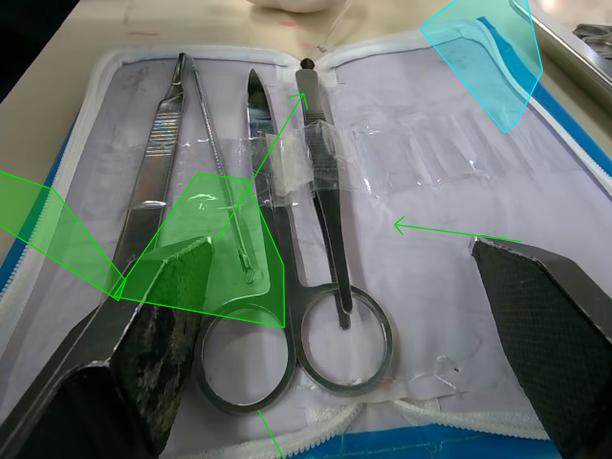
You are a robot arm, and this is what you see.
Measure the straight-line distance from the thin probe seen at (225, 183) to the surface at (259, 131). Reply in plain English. Looks like 1.0 inches.
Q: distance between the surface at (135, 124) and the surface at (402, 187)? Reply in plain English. roughly 3.7 inches
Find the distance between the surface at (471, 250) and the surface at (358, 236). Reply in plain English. Close to 1.2 inches.
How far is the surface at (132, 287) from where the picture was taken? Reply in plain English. It's 2.5 inches away.
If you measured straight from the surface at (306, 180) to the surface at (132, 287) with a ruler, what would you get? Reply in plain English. About 2.6 inches apart.
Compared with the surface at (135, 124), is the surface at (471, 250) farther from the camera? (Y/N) N
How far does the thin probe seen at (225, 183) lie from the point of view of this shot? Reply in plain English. Roughly 4.6 inches.
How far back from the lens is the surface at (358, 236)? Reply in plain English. 4.2 inches from the camera.
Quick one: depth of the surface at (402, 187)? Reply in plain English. Around 4.5 inches.
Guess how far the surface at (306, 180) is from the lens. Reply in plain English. Roughly 4.6 inches from the viewpoint.
